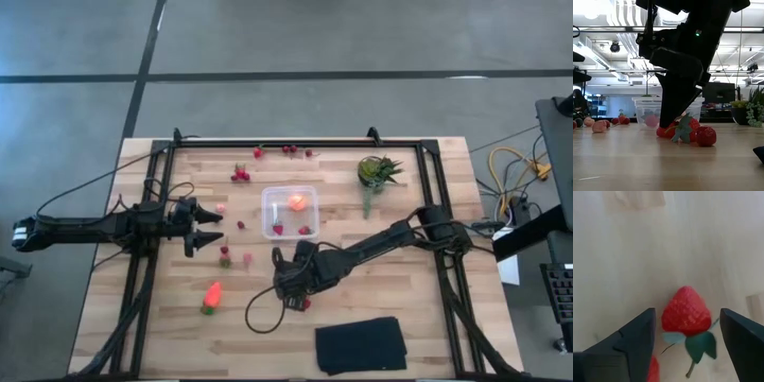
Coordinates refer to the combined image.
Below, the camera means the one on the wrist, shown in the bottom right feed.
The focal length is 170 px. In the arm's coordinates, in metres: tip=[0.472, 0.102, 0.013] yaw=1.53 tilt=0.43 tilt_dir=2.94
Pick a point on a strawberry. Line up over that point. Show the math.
Strawberry: pixel (686, 315)
Going straight down, the gripper lands at: (692, 316)
Gap right in the image ≈ -0.005 m
Gap up in the image ≈ 0.002 m
Image right, in the arm's axes = (cos(yaw), sin(yaw)) = (cos(1.53), sin(1.53)) = (0.041, 0.999)
Image up, in the arm's axes = (-sin(yaw), cos(yaw)) = (-0.999, 0.041)
Move = gap right × image right + gap up × image up = -0.005 × (0.041, 0.999) + 0.002 × (-0.999, 0.041) = (-0.002, -0.005) m
Goal = tip + move = (0.472, 0.102) + (-0.002, -0.005) = (0.470, 0.097) m
Length of the move = √((-0.002)² + (-0.005)²) = 0.005 m
Lined up already (within 0.02 m)? 0.005 < 0.02, so yes
